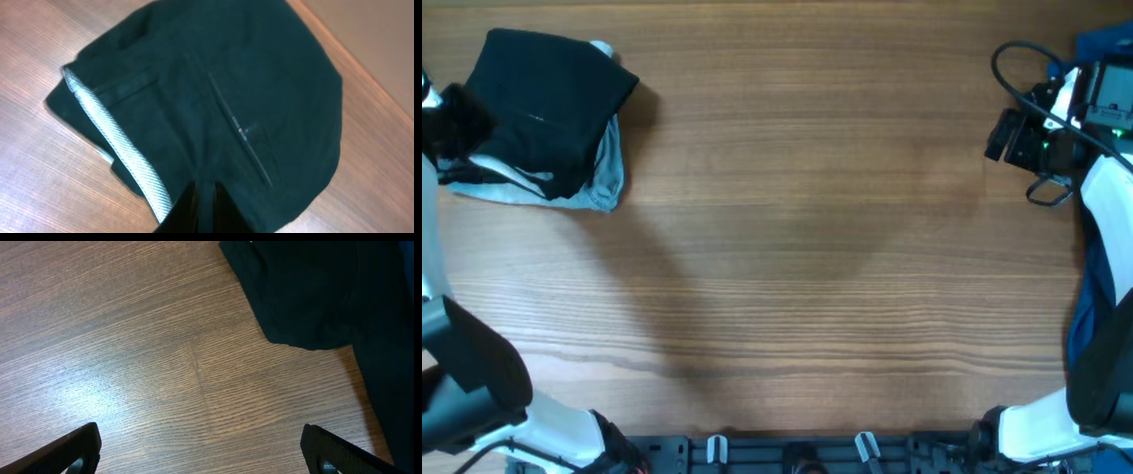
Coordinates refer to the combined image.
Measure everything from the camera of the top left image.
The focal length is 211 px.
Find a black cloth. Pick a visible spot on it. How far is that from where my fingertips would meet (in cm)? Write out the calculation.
Where the fingertips would meet: pixel (205, 191), depth ≈ 9.5 cm
Black cloth: pixel (246, 97), depth ≈ 28.9 cm
Ahead = object depth - fingertip depth = 28.9 - 9.5 = 19.4 cm
Right of the fingertips ≈ 5.4 cm
Down from the fingertips ≈ -6.1 cm
Total distance = sqrt(ahead^2 + right^2 + down^2) = sqrt(19.4^2 + 5.4^2 + (-6.1)^2) = 21.0 cm
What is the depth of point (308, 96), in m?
0.33
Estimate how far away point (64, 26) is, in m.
0.24
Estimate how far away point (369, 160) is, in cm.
37.8
